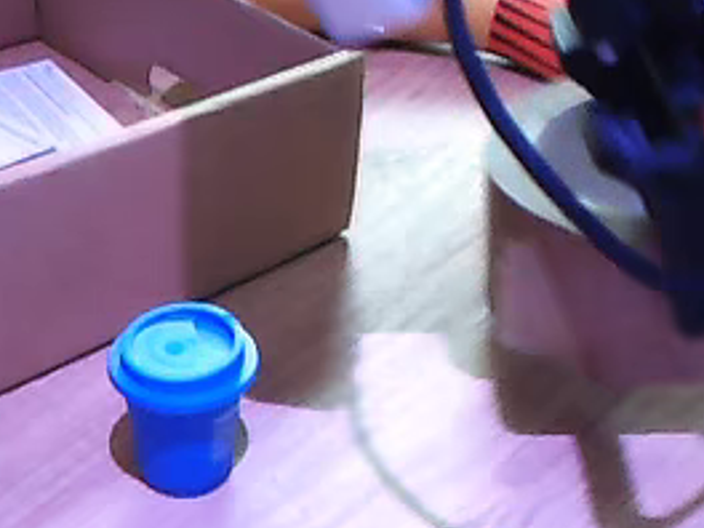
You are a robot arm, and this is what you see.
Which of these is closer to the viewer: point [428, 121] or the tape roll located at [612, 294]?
tape roll located at [612, 294]

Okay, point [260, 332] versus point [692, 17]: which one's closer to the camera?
point [692, 17]

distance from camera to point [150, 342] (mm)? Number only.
301

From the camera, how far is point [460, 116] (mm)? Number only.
510

